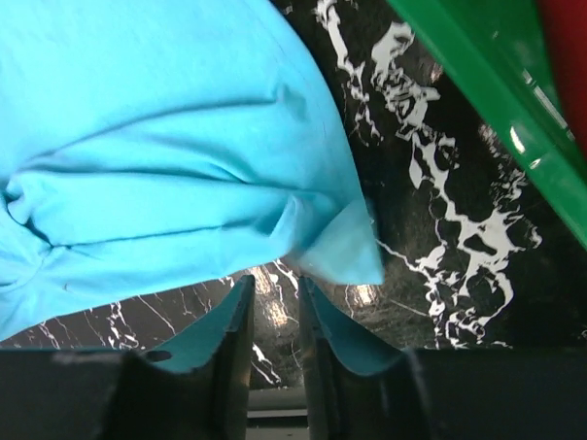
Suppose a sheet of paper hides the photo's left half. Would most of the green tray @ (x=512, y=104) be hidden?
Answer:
no
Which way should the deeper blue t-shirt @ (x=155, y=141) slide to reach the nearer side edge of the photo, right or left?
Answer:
left
